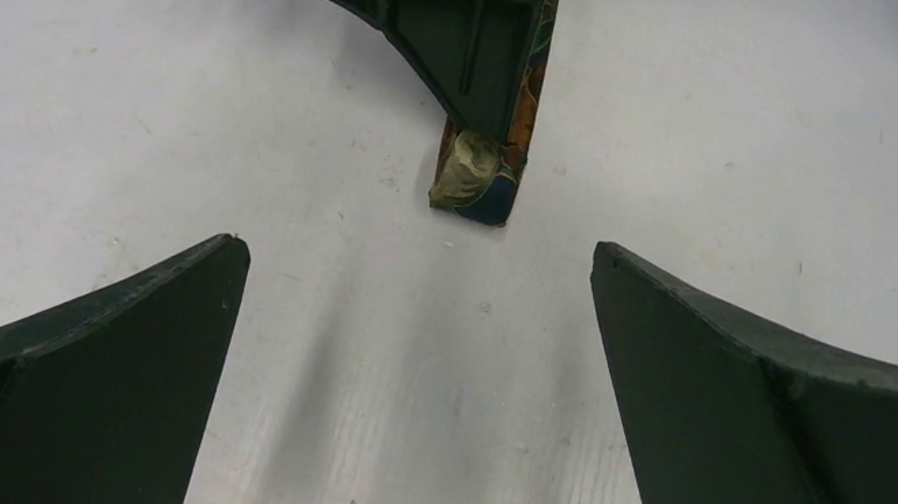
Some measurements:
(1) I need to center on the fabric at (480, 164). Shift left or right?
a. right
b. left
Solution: a.
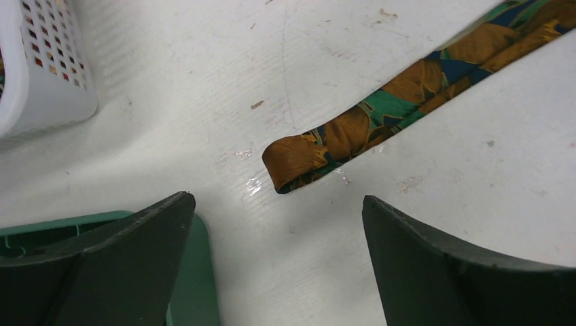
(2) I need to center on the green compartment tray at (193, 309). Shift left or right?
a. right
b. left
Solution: b.
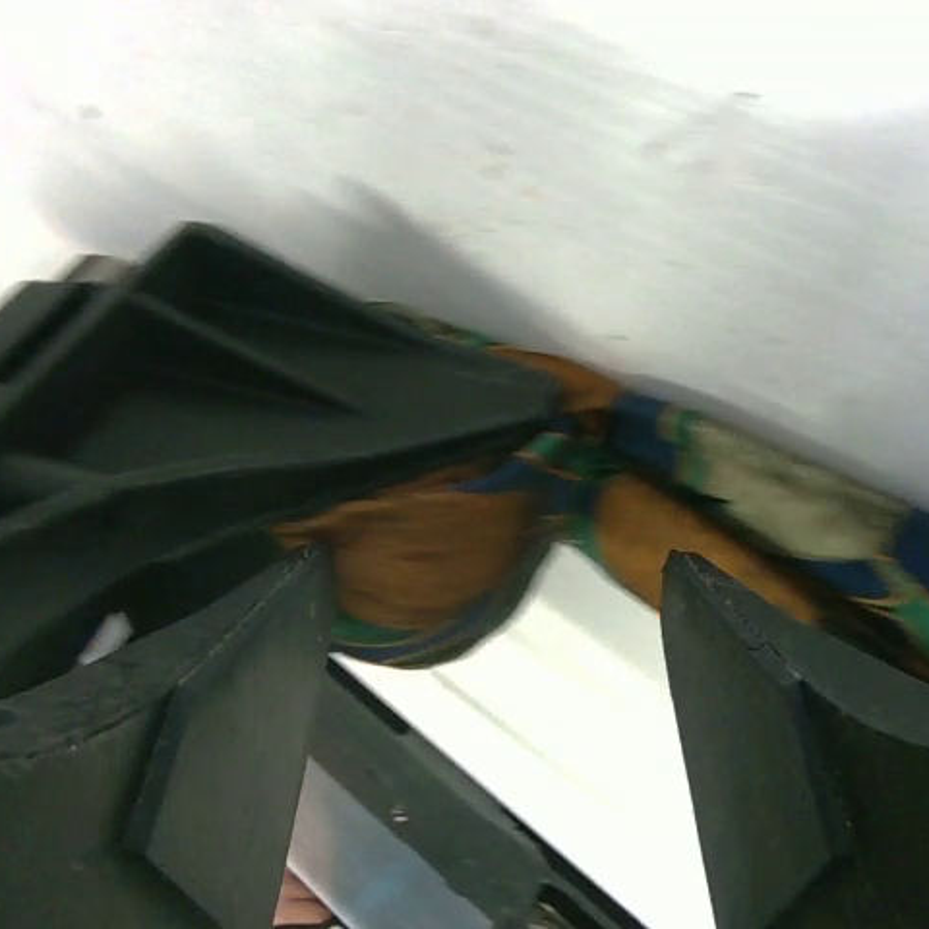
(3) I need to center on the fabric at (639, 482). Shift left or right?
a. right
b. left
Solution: a.
